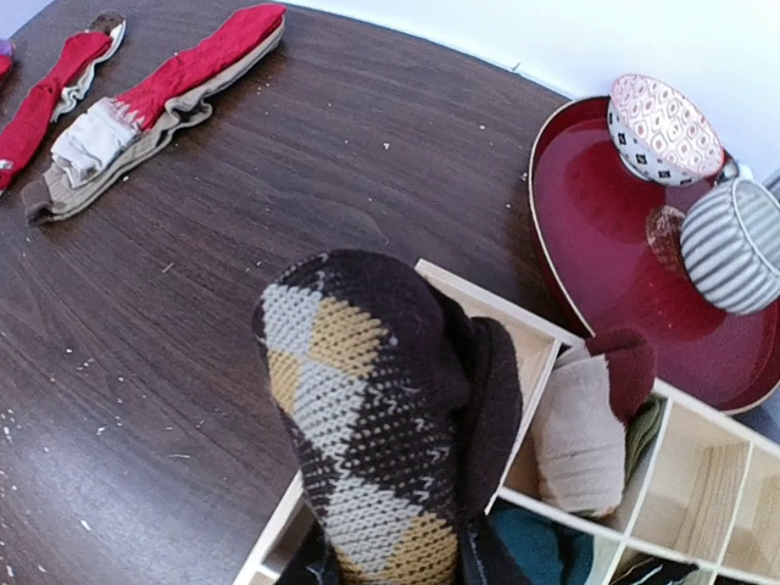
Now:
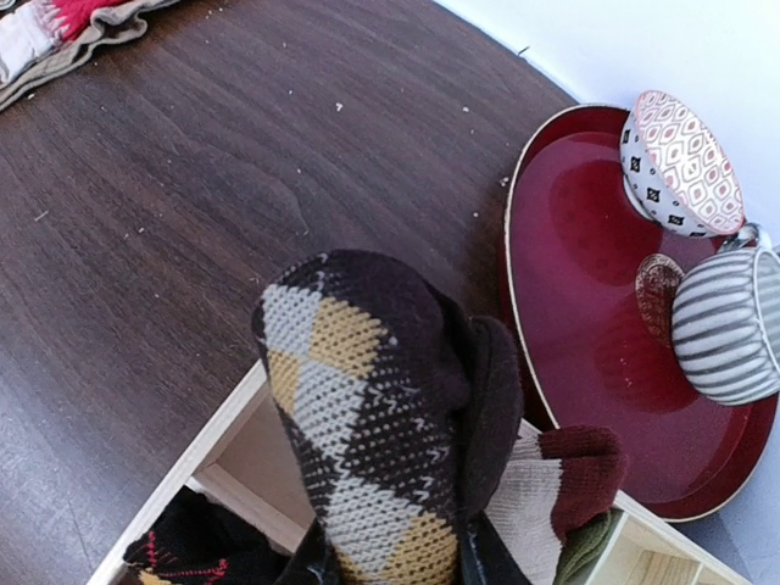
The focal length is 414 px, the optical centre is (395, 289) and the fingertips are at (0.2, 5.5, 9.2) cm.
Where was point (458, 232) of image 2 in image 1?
[498, 221]
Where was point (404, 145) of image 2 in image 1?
[442, 165]
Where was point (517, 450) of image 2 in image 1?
[570, 356]
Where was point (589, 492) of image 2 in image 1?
[632, 378]
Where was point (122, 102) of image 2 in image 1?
[212, 171]
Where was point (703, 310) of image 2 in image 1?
[701, 238]
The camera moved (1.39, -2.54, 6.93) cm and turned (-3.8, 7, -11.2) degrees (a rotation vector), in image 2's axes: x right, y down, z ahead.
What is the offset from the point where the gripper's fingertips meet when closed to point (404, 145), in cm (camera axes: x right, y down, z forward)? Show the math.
In image 1: (442, 165)
Lens distortion: too large to triangulate
Estimated depth ≈ 23.7 cm
Right of the camera ≈ 0.5 cm
Down from the camera ≈ -8.6 cm
Offset = (right, down, depth) - fingertips = (0.5, -8.6, 23.7) - (0.2, 5.5, 9.2) = (0.3, -14.1, 14.5) cm
Would closing now pinch that exact spot? no
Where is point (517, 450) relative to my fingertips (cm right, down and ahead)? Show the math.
In image 1: (570, 356)
Lens distortion: large, but it mostly cancels out here
With the camera's turn undone = (570, 356) rotated by (3.8, -7, 11.2) degrees = (499, 352)
Shift in y = 352 - 450 = -98 px
Pixels from centre = 352 - 289 = 63 px
Depth = (focal length × move down - pixels from centre × move ahead) / shift = (414 × (-2.54) - 63 × 6.93) / (-98) = (-1051.56 - 436.59) / (-98) = -1488.15 / (-98) = 15.2 cm
Right of the camera ≈ 4.9 cm
Down from the camera ≈ 6.4 cm
Offset = (right, down, depth) - fingertips = (4.9, 6.4, 15.2) - (0.2, 5.5, 9.2) = (4.7, 0.9, 6.0) cm
Would closing now pinch that exact spot? no
